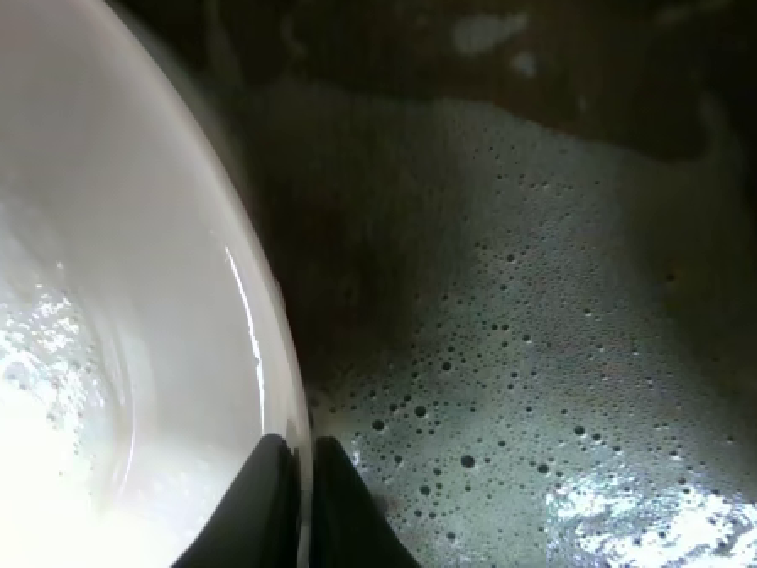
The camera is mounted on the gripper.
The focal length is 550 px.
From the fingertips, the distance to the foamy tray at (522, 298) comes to 1.9 inches.
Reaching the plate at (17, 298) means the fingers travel 2.3 inches to the left, 0.6 inches up and 1.1 inches forward.
